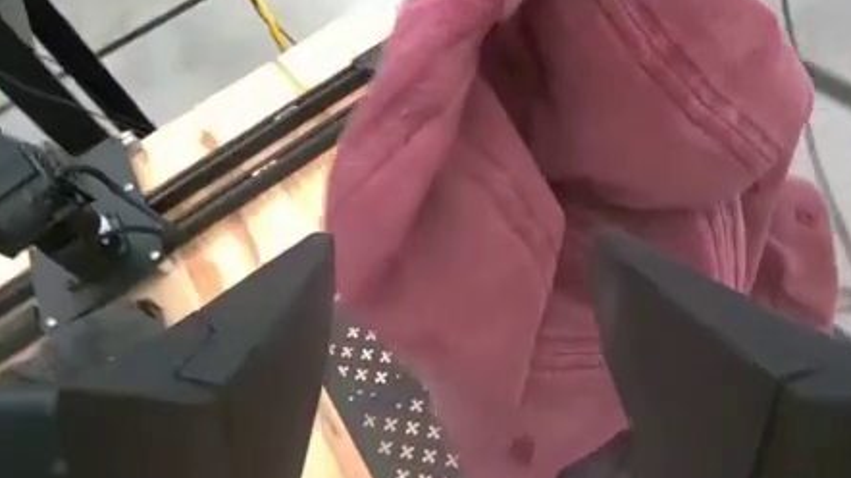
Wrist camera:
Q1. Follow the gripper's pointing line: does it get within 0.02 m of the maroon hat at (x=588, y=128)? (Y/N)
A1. N

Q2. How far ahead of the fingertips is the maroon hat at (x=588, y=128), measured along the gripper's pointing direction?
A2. Approximately 98 mm.

